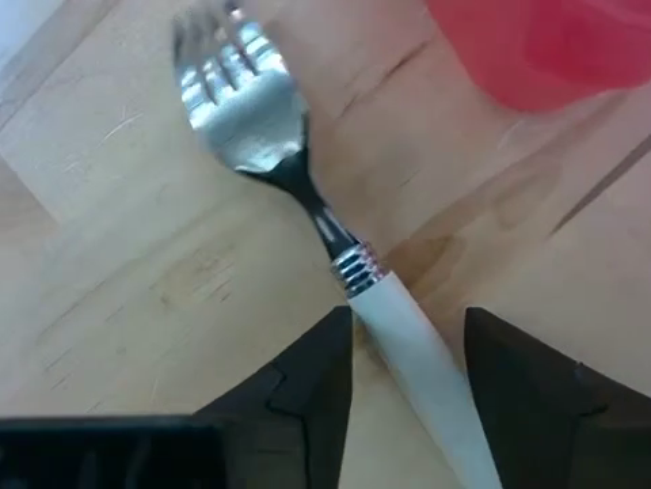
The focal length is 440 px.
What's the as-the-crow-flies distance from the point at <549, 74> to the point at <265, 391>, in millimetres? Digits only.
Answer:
93
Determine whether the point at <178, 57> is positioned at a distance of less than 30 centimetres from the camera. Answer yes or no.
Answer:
Yes.
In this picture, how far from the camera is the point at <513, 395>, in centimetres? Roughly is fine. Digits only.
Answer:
7
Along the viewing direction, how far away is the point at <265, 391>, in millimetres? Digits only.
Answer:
65
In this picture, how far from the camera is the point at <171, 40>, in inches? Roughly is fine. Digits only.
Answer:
5
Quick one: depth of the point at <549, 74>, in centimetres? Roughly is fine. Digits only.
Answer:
10
